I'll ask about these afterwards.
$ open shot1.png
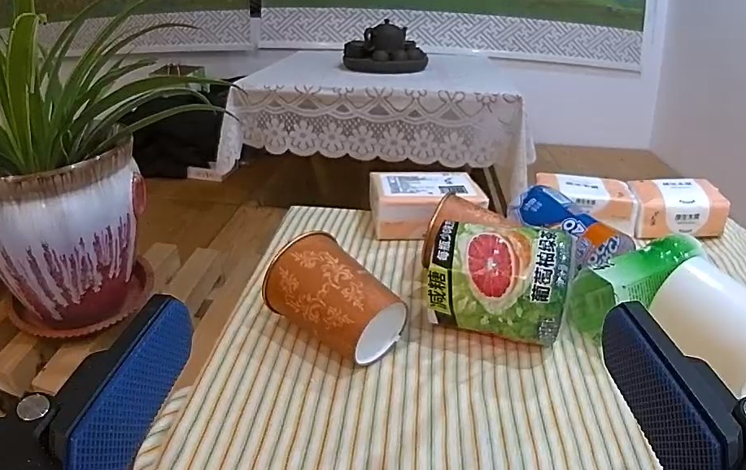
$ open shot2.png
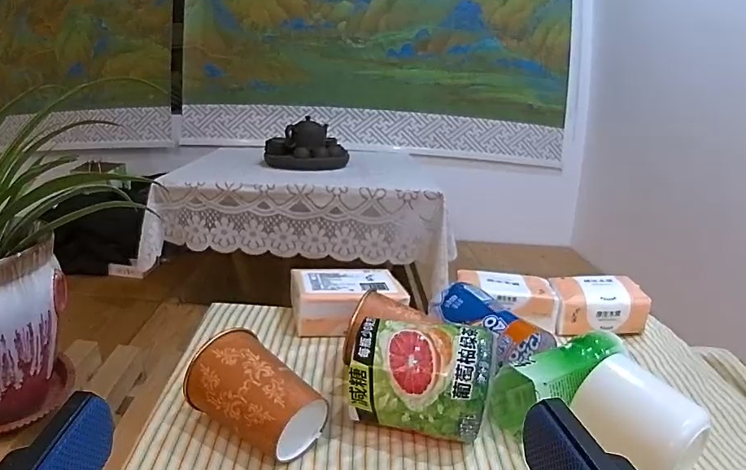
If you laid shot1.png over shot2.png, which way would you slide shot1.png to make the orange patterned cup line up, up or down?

down

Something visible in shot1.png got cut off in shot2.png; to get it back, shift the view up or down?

down

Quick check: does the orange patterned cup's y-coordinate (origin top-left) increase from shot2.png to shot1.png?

no

